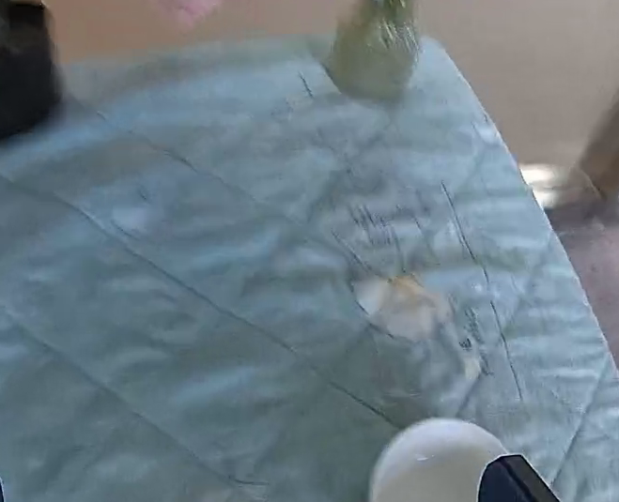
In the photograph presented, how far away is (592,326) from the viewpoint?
49.9 centimetres

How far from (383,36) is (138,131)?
258mm

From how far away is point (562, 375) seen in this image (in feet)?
1.53

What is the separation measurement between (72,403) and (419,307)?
0.29 metres

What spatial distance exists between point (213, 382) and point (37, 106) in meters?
0.31

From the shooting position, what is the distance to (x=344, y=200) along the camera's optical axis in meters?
0.53

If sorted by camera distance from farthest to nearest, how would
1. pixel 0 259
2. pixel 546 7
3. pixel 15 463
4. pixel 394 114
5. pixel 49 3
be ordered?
pixel 546 7 > pixel 394 114 > pixel 49 3 > pixel 0 259 > pixel 15 463

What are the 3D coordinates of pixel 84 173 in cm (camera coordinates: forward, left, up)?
(50.3, 20.5, 7.4)

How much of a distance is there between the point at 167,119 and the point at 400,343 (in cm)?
30.9

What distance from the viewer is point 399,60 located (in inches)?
21.96

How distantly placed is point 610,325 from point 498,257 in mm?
757

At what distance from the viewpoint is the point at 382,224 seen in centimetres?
52.0

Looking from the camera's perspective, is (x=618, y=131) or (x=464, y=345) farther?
(x=618, y=131)

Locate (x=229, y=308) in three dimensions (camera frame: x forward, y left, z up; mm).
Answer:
(452, 63, -45)

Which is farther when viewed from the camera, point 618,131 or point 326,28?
point 618,131

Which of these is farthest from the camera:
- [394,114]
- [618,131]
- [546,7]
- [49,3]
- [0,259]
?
[618,131]

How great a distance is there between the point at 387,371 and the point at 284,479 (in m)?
0.12

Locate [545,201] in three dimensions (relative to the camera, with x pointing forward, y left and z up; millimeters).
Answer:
(1148, -497, 109)

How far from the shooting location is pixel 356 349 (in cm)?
45.0

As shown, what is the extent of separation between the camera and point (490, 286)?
503 millimetres

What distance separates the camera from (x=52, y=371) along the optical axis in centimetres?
39.8

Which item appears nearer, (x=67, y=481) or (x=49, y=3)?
(x=67, y=481)

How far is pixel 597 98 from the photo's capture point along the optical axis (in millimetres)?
949
